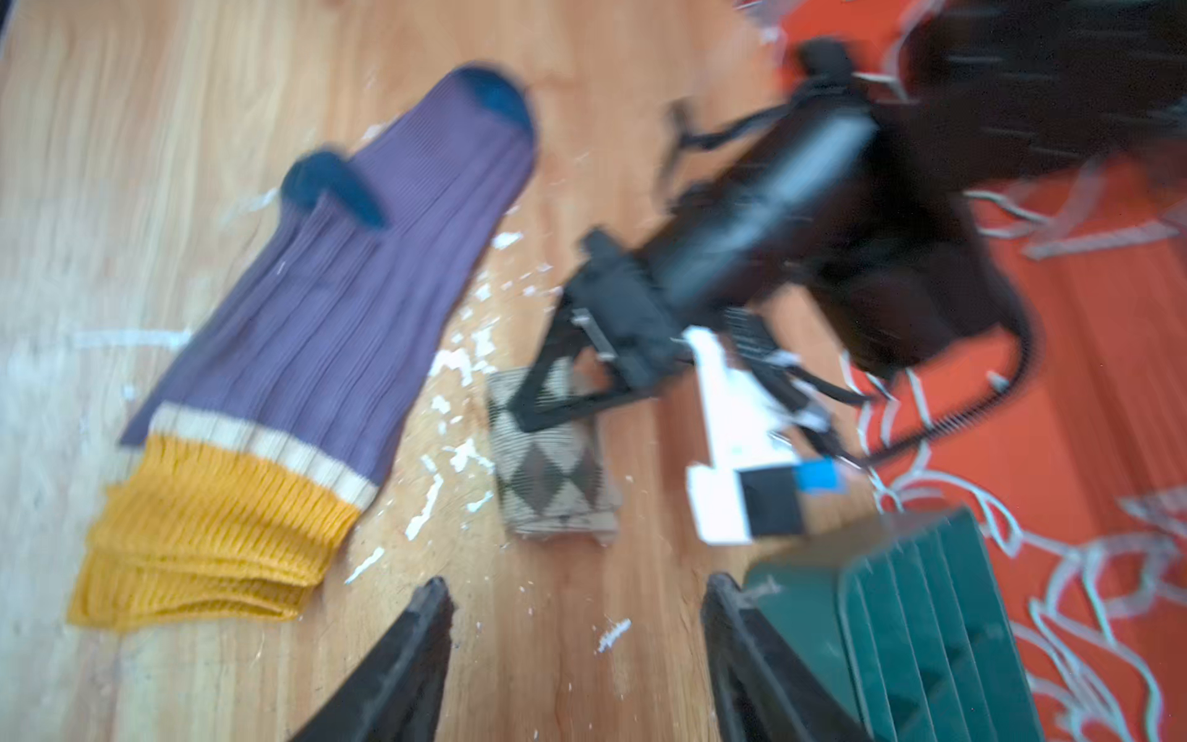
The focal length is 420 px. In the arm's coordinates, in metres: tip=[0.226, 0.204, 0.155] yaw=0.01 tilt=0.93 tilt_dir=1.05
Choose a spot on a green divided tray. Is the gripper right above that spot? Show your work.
Green divided tray: at (880, 601)
Going straight down, the gripper lands at: (411, 544)
Gap right in the picture ≈ 0.364 m
Gap up in the picture ≈ -0.057 m
Picture right, in the arm's axes = (cos(yaw), sin(yaw)) = (cos(0.01), sin(0.01)) = (1.000, 0.010)
Picture up, in the arm's axes = (-sin(yaw), cos(yaw)) = (-0.010, 1.000)
Move = gap right · picture right + gap up · picture up = 0.364 · (1.000, 0.010) + (-0.057) · (-0.010, 1.000) = (0.365, -0.053) m
Target = tip + move = (0.226, 0.204) + (0.365, -0.053) = (0.591, 0.151) m
Length of the move = √(0.365² + (-0.053)²) = 0.369 m
Lined up (within 0.02 m)? 0.369 ≥ 0.02, so no
